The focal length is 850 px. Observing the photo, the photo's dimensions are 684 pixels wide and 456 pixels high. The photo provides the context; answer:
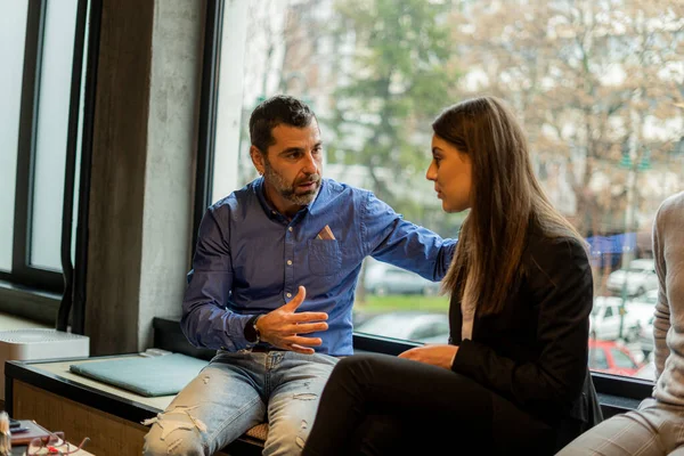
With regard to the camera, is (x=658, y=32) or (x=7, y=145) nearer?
(x=658, y=32)

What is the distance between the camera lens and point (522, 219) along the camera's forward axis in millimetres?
1943

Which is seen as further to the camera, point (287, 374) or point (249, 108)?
point (249, 108)

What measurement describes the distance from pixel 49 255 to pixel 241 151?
155 cm

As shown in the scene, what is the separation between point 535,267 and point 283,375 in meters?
0.93

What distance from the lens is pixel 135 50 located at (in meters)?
3.72

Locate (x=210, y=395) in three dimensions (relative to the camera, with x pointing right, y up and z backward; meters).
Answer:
(-0.37, -0.47, -2.38)

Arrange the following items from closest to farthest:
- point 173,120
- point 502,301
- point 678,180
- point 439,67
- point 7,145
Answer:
point 502,301 < point 678,180 < point 439,67 < point 173,120 < point 7,145

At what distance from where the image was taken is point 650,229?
2498 mm

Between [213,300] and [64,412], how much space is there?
96cm

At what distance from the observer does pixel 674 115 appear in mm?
2443

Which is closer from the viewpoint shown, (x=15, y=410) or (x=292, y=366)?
(x=292, y=366)

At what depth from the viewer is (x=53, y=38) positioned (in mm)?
4785

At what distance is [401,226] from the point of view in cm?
277

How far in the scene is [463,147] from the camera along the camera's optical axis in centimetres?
201

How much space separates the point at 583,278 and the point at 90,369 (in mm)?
2050

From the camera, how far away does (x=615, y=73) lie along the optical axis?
257 centimetres

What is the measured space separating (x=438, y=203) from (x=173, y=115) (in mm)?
1300

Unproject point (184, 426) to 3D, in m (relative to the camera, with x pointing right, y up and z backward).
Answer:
(-0.42, -0.53, -2.26)

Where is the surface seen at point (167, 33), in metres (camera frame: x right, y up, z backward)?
(-0.76, 0.84, -3.68)

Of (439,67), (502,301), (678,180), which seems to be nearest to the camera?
(502,301)

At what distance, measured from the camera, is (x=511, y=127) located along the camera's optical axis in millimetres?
1998

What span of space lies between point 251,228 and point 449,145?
0.89m
